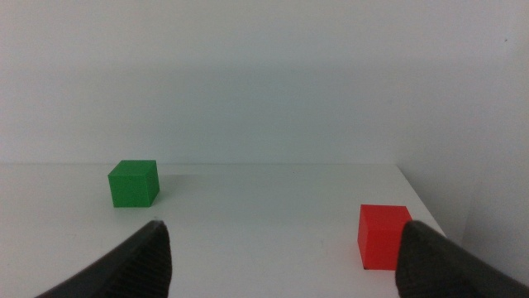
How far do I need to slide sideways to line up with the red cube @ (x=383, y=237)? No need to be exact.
0.11 meters to the right.
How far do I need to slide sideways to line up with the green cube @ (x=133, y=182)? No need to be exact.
0.19 meters to the left.
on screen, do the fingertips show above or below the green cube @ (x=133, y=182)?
Below.
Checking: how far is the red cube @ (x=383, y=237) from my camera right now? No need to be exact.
Approx. 0.38 meters.
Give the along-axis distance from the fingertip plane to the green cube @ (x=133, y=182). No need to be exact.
Approx. 0.36 meters.
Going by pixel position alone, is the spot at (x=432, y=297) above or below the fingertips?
Below.
